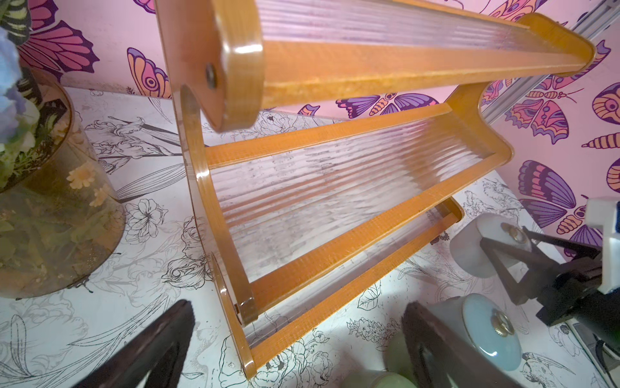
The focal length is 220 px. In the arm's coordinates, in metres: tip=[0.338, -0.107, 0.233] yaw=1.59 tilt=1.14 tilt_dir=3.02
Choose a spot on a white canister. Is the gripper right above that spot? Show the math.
White canister: pixel (494, 227)
Where the gripper would land: (251, 347)
Offset right in the picture ≈ 0.330 m
Offset up in the picture ≈ 0.136 m
Picture right, in the arm's axes = (cos(yaw), sin(yaw)) = (cos(1.59), sin(1.59)) = (-0.019, 1.000)
Picture up, in the arm's axes = (-sin(yaw), cos(yaw)) = (-1.000, -0.019)
Move = offset right · picture right + offset up · picture up = 0.330 · (-0.019, 1.000) + 0.136 · (-1.000, -0.019) = (-0.142, 0.327) m
Goal = tip + move = (0.338, -0.107) + (-0.142, 0.327) = (0.196, 0.220) m
Distance to move = √((-0.142)² + 0.327²) = 0.357 m
Lined up (within 0.02 m)? 0.357 ≥ 0.02, so no
